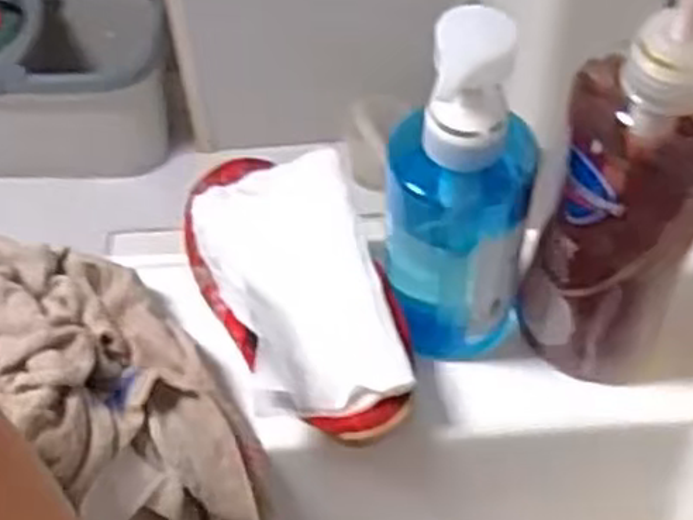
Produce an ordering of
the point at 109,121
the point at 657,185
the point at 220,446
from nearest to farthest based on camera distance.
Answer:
the point at 657,185 < the point at 220,446 < the point at 109,121

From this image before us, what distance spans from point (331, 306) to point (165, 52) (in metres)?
1.340

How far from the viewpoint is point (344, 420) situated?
46.5 centimetres

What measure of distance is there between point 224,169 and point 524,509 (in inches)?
9.82

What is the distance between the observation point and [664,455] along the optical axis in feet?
1.635

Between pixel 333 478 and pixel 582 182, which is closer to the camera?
pixel 582 182

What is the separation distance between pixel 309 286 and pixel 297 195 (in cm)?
5.7

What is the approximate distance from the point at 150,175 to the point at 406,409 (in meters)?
1.329

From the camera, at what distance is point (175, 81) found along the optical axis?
176.9 cm

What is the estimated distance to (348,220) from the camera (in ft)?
1.661

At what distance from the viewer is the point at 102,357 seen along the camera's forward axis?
0.480 m

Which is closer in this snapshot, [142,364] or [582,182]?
[582,182]

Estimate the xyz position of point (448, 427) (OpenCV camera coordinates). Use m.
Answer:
(0.052, 0.086, 0.489)

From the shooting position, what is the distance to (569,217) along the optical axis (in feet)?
1.444

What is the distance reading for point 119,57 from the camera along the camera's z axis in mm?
1694

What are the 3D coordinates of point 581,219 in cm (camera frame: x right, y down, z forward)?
(10.5, -1.8, 43.7)

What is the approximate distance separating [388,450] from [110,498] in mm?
140

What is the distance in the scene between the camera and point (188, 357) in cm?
49.0

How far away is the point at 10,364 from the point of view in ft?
1.465

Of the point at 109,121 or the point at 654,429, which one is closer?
the point at 654,429

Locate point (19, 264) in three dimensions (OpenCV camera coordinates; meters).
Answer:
(-0.169, 0.003, 0.496)

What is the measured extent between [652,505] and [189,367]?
0.259m

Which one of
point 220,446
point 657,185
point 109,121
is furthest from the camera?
point 109,121
